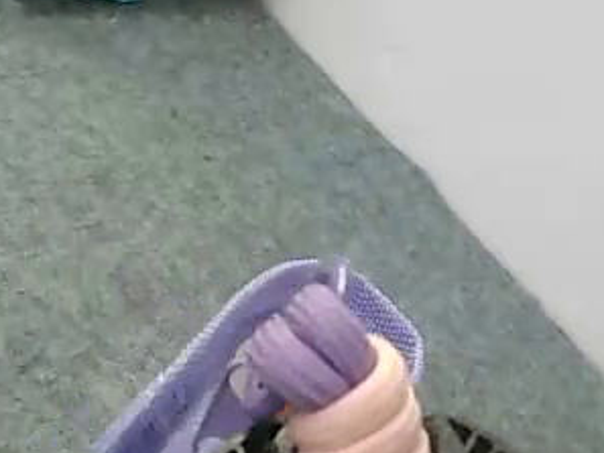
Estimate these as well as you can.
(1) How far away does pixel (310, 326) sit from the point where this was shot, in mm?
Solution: 99
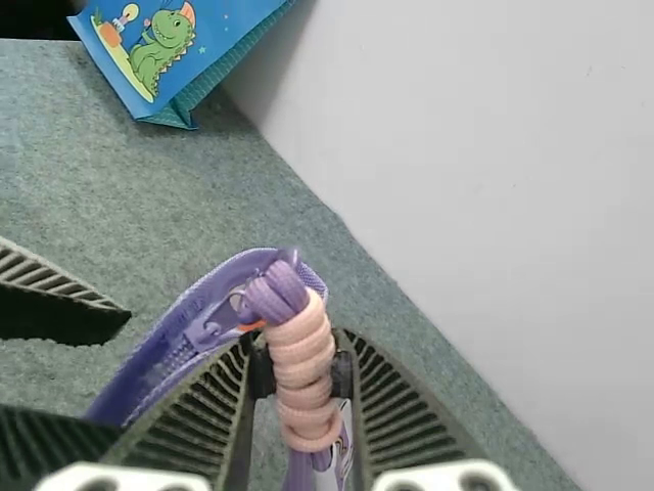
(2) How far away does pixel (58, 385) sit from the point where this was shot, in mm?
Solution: 323
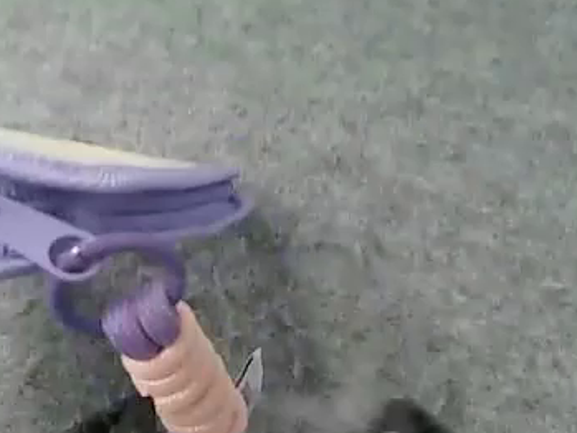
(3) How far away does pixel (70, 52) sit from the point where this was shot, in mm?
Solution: 391
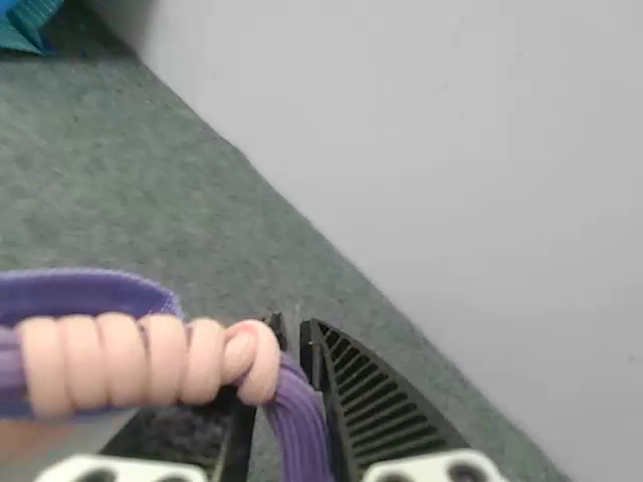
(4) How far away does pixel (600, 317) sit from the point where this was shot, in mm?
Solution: 379
